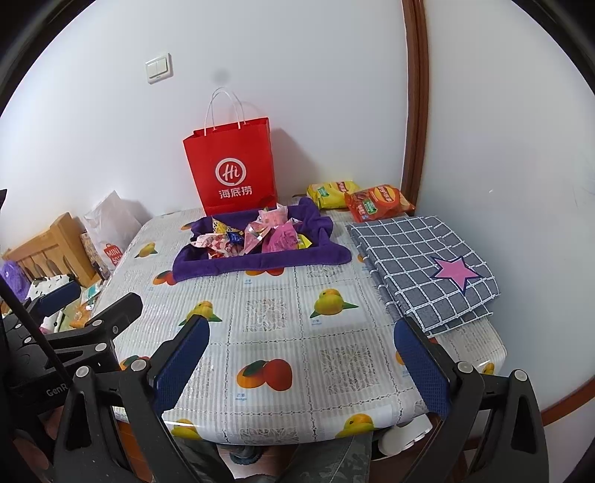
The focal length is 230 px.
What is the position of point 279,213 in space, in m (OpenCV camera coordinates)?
(-0.056, -0.098, 0.546)

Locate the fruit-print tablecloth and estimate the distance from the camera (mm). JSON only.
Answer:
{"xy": [275, 319], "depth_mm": 383}

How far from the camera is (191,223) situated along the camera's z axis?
678mm

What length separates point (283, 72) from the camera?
1.668 feet

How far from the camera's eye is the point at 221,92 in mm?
522

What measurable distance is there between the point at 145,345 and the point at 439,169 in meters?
0.893

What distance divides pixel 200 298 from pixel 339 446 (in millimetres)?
390

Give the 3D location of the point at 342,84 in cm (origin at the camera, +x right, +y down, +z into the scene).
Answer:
(12.0, -51.4, 54.6)

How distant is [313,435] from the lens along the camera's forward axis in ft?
0.772

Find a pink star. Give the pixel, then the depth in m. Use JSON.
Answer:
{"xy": [459, 271], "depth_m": 0.397}

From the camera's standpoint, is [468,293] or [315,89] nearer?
[468,293]

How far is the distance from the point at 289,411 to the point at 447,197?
2.271ft

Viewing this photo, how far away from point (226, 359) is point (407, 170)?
80.3 cm

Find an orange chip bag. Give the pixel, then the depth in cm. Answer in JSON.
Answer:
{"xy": [376, 203], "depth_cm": 60.4}

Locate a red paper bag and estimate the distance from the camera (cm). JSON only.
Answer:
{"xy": [234, 167], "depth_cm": 56.5}

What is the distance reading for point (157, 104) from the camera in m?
0.498

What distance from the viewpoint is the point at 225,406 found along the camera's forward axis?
26.1 cm

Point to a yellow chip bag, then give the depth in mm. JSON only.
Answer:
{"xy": [331, 193], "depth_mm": 664}

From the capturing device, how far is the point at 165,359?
2.78 inches

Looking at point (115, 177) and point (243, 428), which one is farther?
point (115, 177)

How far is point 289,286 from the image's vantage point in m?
0.448
